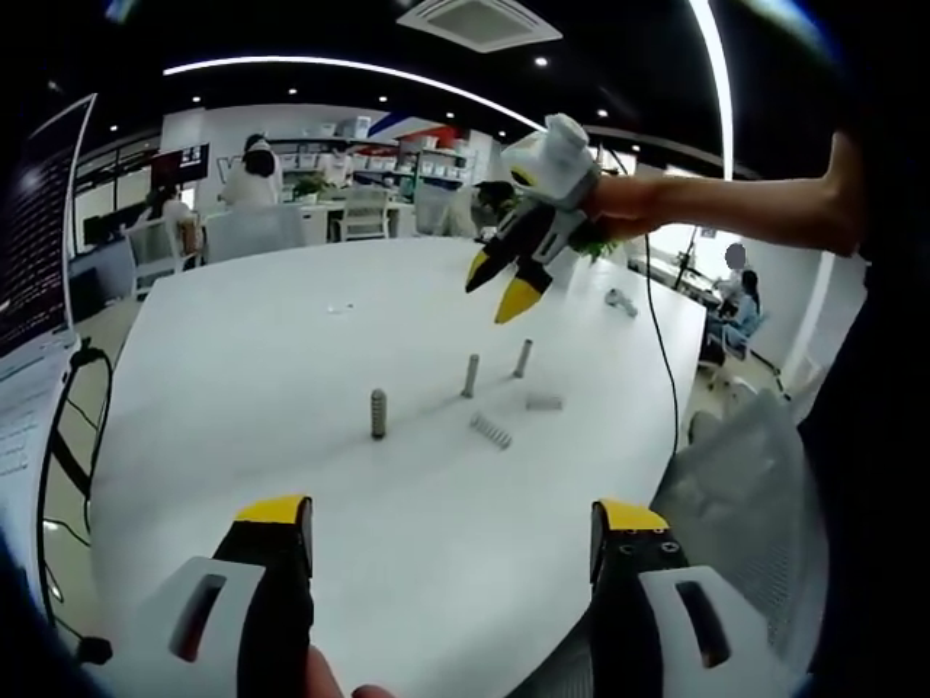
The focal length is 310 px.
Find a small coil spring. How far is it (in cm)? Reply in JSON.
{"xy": [483, 425], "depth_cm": 35.0}
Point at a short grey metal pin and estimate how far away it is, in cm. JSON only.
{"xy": [528, 345], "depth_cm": 42.5}
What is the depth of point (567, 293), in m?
0.91
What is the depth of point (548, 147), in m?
0.20
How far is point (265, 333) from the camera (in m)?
0.45
